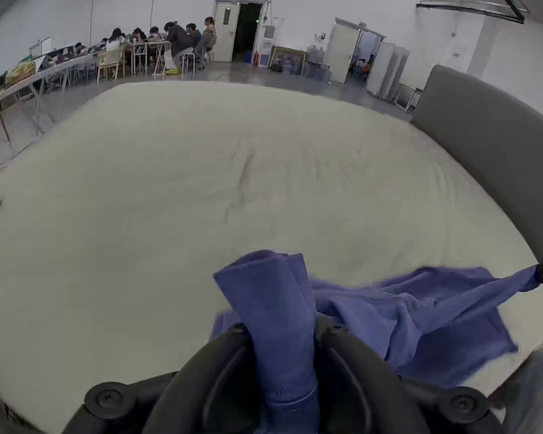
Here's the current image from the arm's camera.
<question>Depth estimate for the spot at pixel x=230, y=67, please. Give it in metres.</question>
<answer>Approximately 4.941 metres.</answer>
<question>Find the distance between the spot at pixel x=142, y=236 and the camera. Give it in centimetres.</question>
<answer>Approximately 29.4 centimetres.</answer>
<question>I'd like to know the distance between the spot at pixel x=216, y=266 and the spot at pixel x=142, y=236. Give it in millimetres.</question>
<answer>Approximately 126 millimetres.</answer>
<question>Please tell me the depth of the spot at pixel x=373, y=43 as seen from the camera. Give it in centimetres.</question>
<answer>Approximately 543.1 centimetres.</answer>
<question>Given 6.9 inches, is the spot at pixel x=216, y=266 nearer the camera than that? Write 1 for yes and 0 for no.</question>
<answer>0</answer>
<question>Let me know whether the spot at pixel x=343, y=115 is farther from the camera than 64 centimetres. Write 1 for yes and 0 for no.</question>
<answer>1</answer>
